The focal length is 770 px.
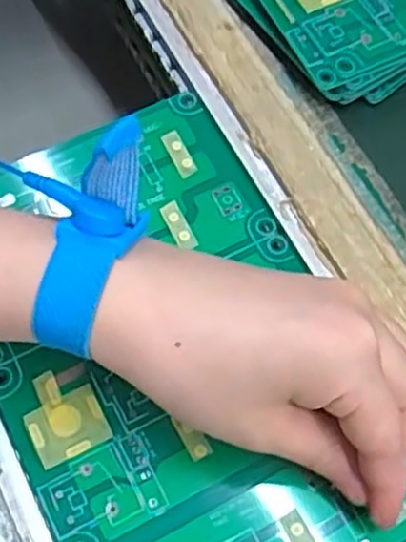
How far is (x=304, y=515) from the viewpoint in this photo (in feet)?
0.94

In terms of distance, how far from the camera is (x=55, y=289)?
0.793 feet

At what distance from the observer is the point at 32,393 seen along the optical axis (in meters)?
0.30

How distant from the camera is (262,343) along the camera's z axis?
236mm

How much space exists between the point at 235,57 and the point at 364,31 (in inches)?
2.36

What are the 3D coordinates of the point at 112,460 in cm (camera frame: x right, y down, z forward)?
(-3.4, 7.2, 29.4)

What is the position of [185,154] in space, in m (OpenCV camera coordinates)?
(-0.008, -0.053, 0.348)

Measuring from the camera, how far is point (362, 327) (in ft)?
0.78

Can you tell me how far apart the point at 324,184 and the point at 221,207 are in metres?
0.05

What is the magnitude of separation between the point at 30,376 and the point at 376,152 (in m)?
0.18

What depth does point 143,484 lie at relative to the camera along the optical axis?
0.956ft

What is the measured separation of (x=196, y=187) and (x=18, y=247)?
113 mm

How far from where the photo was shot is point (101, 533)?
0.28 metres

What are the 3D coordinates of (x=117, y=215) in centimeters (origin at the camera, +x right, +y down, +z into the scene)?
(-2.8, -1.8, 25.0)

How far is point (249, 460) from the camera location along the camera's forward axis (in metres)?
0.29

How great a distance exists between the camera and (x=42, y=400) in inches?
11.96

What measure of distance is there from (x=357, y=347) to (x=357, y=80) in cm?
14.5

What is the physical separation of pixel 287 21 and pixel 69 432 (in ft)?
0.66
